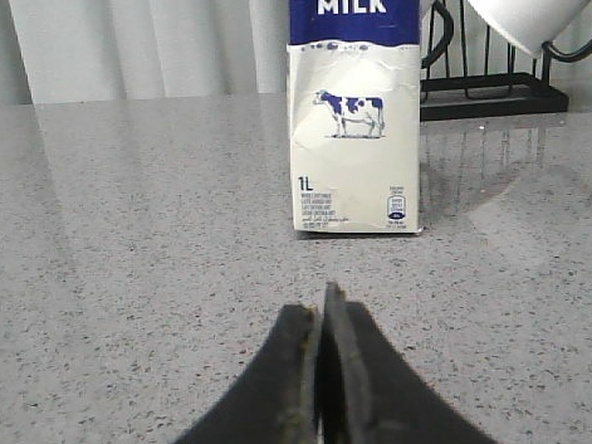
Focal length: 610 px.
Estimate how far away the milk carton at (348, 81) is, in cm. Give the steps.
Physical size ≈ 7.0 cm
Edges: (288, 81), (419, 81)
Size in the image = 419 − 288 = 131 px
Depth = focal length × physical size ÷ size in the image = 610 × 7.0 ÷ 131 = 32.6 cm
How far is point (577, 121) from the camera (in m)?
0.564
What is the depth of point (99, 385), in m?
0.259
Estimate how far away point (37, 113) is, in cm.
75.8
